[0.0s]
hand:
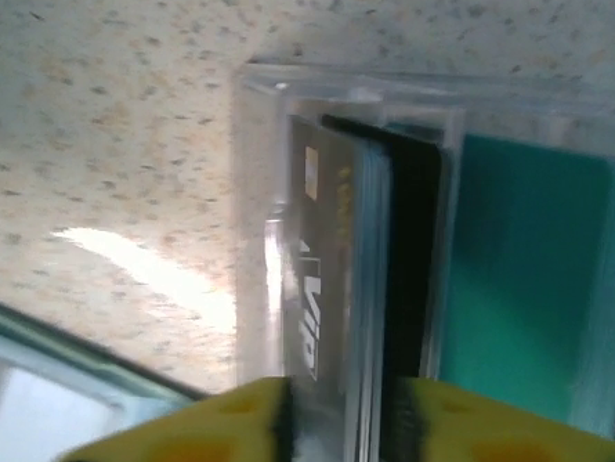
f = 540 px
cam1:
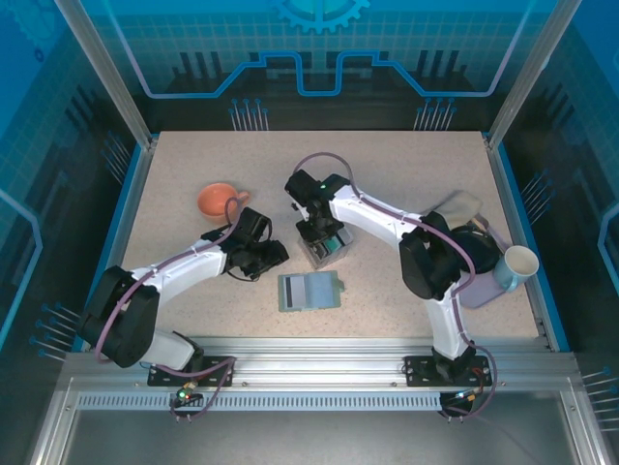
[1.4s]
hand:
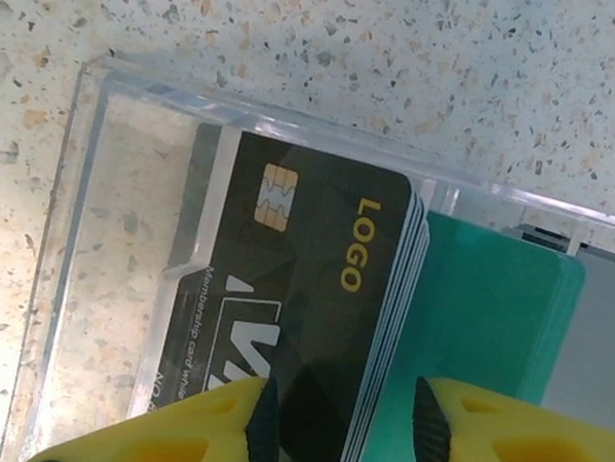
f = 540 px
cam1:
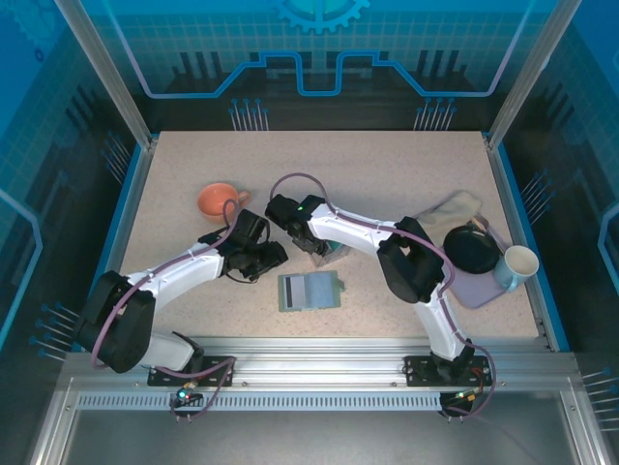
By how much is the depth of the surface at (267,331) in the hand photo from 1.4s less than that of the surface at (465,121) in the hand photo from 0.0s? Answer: 50 millimeters
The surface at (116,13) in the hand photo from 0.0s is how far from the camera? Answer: 144 millimeters
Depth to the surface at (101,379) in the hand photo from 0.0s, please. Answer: 175 millimeters
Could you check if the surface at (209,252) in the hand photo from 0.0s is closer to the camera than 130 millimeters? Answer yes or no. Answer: no
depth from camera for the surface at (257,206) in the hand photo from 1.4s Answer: 91 millimeters
